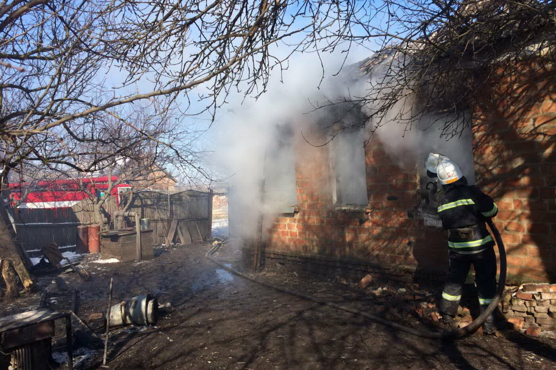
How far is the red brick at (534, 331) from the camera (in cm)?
412.1
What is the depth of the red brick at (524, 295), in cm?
436.3
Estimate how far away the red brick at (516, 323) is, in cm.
430.5
